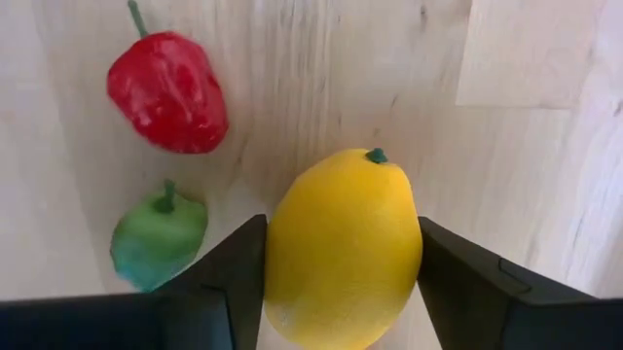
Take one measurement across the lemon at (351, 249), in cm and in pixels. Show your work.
Physical span: about 4.3 cm
Edge pixels: (267, 249), (421, 249)
Apparent span = 421 - 267 = 154 px
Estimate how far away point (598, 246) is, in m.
0.144
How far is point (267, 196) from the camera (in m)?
0.124
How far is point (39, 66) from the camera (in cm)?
10.3
